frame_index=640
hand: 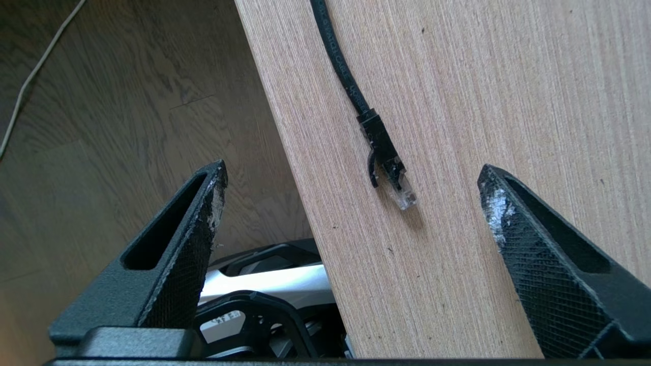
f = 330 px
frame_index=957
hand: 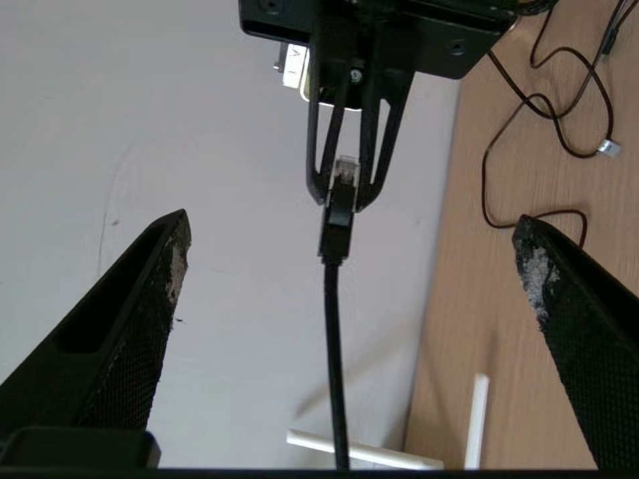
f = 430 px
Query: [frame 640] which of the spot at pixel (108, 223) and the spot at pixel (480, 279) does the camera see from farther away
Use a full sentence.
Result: Of the pair the spot at pixel (108, 223) and the spot at pixel (480, 279), the one farther out is the spot at pixel (108, 223).
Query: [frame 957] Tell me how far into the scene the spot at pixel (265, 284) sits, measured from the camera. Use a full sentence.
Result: The z-distance from the camera to the spot at pixel (265, 284) is 478 mm.
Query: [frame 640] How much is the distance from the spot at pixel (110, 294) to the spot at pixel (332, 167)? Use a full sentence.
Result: The segment joining the spot at pixel (110, 294) and the spot at pixel (332, 167) has a length of 94 mm.
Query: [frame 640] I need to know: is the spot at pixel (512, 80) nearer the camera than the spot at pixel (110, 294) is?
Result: No.
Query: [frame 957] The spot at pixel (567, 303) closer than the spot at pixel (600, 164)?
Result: Yes.
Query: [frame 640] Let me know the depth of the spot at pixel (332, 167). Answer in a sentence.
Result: The distance between the camera and the spot at pixel (332, 167) comes out to 144 mm.
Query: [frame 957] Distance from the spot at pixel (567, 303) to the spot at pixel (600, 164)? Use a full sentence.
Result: The segment joining the spot at pixel (600, 164) and the spot at pixel (567, 303) has a length of 362 mm.
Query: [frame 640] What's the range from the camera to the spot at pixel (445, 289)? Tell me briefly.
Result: The spot at pixel (445, 289) sits 153 mm from the camera.
